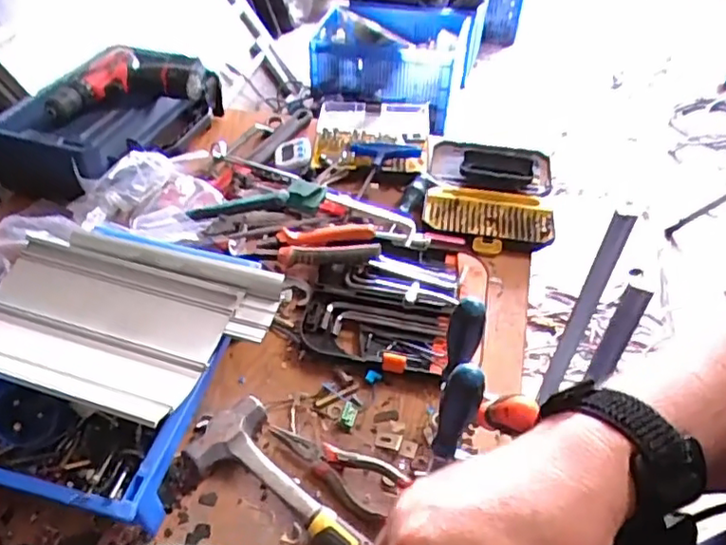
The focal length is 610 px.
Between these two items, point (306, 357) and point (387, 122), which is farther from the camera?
point (387, 122)

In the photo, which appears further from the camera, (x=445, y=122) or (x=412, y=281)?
(x=445, y=122)

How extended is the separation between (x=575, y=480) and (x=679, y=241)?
166.8 cm

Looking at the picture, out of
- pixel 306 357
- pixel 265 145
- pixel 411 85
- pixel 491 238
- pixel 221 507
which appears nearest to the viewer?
pixel 221 507

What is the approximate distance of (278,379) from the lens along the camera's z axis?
0.69 meters

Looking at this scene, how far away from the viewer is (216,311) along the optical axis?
60.2 cm

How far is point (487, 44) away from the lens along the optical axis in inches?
88.35

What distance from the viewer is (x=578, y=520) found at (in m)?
0.23

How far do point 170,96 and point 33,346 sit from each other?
0.46 meters

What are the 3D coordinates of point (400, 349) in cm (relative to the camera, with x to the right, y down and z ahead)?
(4.2, 8.9, 70.5)

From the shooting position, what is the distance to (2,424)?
50.9 cm

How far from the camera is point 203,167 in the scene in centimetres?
89.2

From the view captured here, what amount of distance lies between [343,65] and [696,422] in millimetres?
1957

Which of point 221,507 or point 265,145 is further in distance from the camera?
point 265,145

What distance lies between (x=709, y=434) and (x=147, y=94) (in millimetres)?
854

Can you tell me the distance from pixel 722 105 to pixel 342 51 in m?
1.33

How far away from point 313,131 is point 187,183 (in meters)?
0.26

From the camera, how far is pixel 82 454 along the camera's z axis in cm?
54.1

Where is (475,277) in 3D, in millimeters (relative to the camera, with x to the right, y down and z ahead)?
(139, 6, 765)

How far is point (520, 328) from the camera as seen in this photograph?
757mm

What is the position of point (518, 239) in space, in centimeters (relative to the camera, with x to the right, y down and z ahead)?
(20.8, -4.4, 82.8)

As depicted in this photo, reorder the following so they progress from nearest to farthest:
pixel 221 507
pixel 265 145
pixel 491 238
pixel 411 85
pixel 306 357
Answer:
pixel 221 507
pixel 306 357
pixel 491 238
pixel 265 145
pixel 411 85

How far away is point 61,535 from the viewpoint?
55.2 cm
